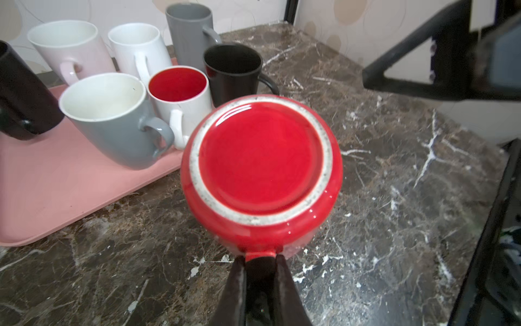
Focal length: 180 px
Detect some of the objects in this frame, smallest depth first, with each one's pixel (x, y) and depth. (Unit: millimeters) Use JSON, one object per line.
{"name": "gray mug", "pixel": [113, 110], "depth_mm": 240}
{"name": "white mug", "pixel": [75, 50], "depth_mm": 250}
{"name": "white mug", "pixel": [140, 51], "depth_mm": 295}
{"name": "gray mug", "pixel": [190, 25], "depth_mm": 305}
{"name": "white mug", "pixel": [180, 95], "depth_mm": 305}
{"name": "black mug", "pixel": [233, 70], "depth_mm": 319}

